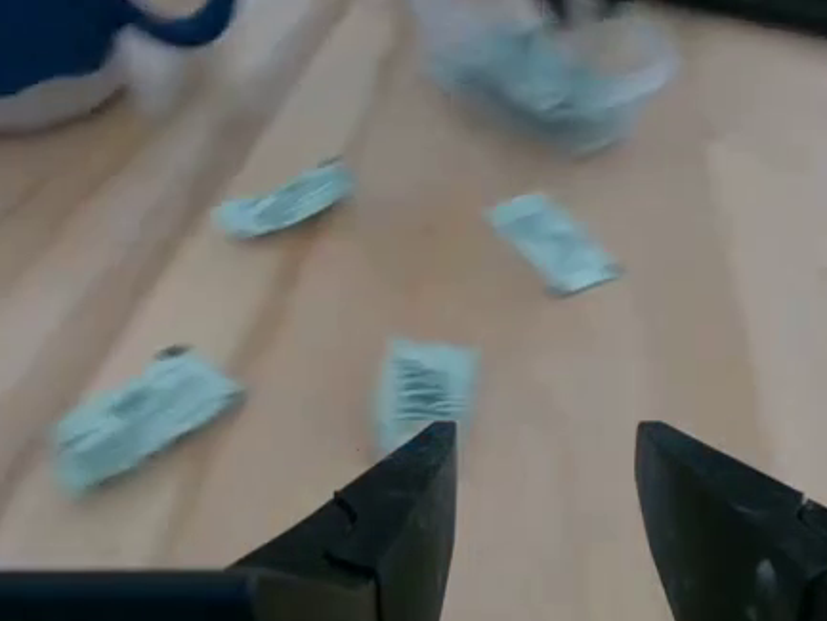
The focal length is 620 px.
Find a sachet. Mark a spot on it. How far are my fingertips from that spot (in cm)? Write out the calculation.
Where the fingertips would meet: pixel (544, 445), depth ≈ 10.9 cm
Sachet: pixel (421, 392), depth ≈ 20.8 cm
Ahead = object depth - fingertip depth = 20.8 - 10.9 = 9.9 cm
Right of the fingertips ≈ -3.2 cm
Down from the fingertips ≈ -0.1 cm
Straight-line distance = √(ahead² + right² + down²) = √(9.9² + (-3.2)² + (-0.1)²) = 10.4 cm
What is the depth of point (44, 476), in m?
0.18
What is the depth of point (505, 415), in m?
0.21
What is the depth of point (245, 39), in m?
0.36
